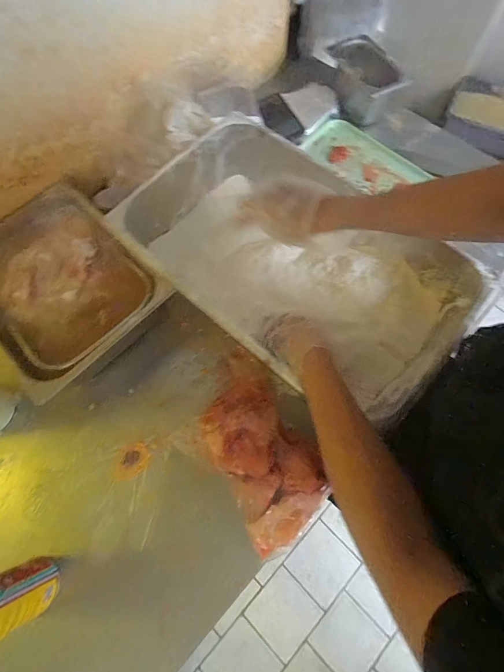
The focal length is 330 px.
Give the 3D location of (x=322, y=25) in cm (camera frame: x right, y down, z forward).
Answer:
(31.8, -139.2, 147.6)

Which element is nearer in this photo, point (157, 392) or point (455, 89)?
point (157, 392)

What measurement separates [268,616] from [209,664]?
0.819 feet

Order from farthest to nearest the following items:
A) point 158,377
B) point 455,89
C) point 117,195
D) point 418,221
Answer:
1. point 455,89
2. point 117,195
3. point 158,377
4. point 418,221

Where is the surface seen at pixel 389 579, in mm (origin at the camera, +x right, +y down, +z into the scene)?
(121, 213, 288)

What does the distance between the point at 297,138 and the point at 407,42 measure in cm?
138.6

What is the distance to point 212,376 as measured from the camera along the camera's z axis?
0.58 meters

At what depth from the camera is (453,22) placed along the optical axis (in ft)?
4.76

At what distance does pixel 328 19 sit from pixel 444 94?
66.3 cm

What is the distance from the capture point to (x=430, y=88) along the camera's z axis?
1.61 metres

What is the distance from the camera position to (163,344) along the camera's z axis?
0.61 metres

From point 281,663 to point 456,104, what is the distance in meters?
2.54

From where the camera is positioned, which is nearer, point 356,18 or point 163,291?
point 163,291

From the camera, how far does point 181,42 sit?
62.8cm

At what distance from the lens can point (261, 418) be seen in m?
0.49

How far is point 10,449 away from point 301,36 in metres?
1.96

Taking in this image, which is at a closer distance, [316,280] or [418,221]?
[418,221]

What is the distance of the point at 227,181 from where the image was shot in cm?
66.7

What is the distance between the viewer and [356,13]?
4.735 ft

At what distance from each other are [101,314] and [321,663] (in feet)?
4.71

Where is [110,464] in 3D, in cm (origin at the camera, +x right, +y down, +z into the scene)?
(-22.9, 20.8, 53.3)

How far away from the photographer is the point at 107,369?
597 mm

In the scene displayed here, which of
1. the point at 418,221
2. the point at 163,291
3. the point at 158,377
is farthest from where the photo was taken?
the point at 158,377
